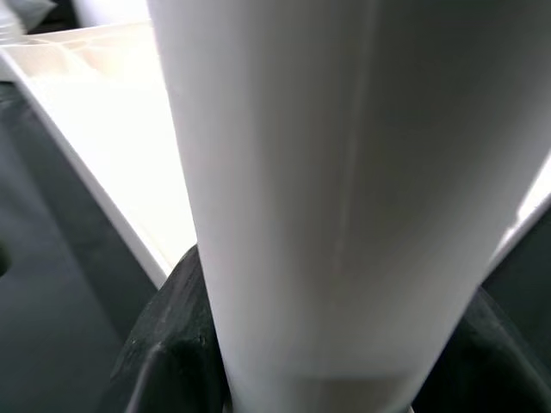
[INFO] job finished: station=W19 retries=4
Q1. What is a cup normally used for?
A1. A cup is normally used for holding drinks.

Q2. depth from camera for the point @ column 344, row 190
I need it in cm. Number only.
A2. 4.8

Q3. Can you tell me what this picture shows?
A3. A pale, smooth, tapered object that looks like a cup fills the middle of the view between dark gripper fingers, with a white tray-like object behind it on a dark surface.

Q4. Straight-line distance, point column 460, row 91 to the point @ column 344, row 190? I need it in cm. Number only.
A4. 1.8

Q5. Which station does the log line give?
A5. The log line gives station W19.

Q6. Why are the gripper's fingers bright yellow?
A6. They aren't yellow; they're black.

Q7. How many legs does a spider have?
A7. Eight legs

